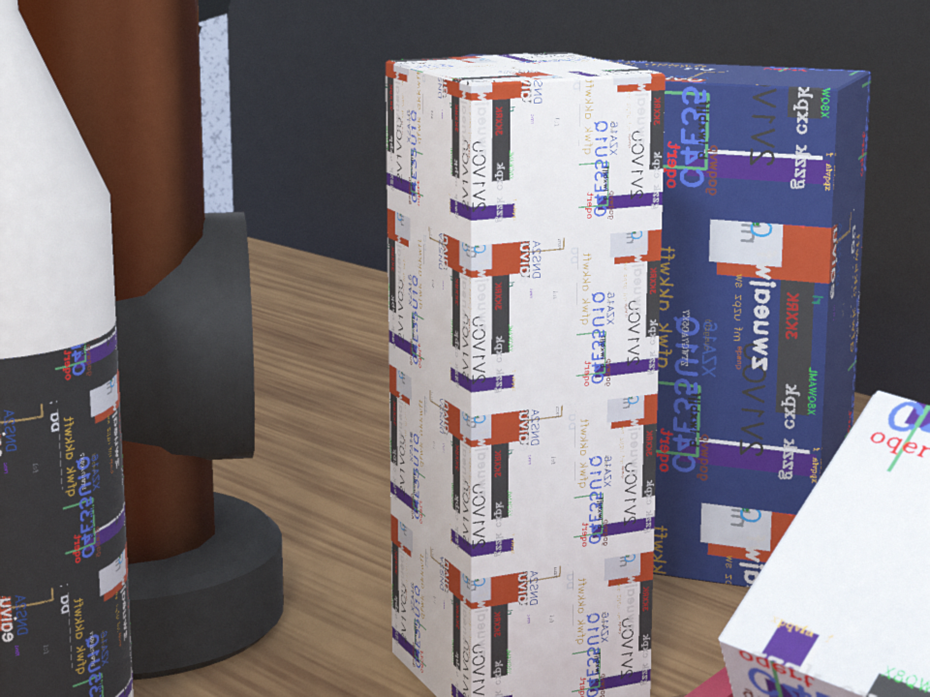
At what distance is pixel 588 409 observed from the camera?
0.629 meters

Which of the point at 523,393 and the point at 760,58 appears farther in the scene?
the point at 760,58

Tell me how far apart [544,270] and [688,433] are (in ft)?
0.556

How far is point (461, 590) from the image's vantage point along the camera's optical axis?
0.635 m

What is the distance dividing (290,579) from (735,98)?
25.3 cm

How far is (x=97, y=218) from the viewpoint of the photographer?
0.532 meters

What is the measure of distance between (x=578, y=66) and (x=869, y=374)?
22.29 inches

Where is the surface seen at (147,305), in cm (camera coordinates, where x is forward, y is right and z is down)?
(66.6, -10.7, -1.5)

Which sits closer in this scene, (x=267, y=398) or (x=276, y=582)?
(x=276, y=582)

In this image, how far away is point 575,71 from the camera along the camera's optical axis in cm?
61.8

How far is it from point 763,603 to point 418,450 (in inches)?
12.77

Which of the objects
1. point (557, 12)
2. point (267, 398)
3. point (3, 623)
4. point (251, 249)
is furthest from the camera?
point (251, 249)

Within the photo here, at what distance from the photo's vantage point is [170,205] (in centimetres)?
66.2

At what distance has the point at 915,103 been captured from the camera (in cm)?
109.4

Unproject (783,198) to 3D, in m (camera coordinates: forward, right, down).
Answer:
(0.723, 0.117, -0.055)

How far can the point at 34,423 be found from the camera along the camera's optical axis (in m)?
0.524

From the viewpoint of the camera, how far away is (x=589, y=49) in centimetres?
128.0
